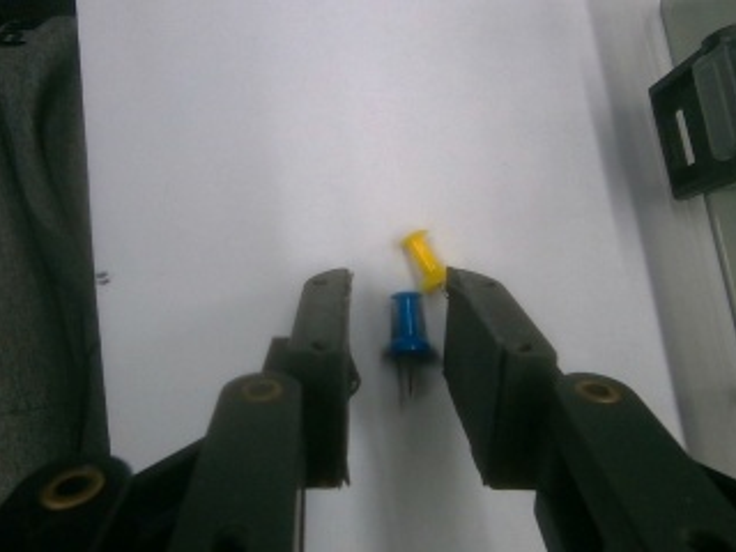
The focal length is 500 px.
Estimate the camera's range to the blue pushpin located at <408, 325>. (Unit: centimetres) Approx. 11cm.
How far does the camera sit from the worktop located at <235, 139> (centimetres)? Approx. 12cm.
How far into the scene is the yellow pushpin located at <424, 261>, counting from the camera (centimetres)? Approx. 11cm.
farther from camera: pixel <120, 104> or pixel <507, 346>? Pixel <120, 104>.
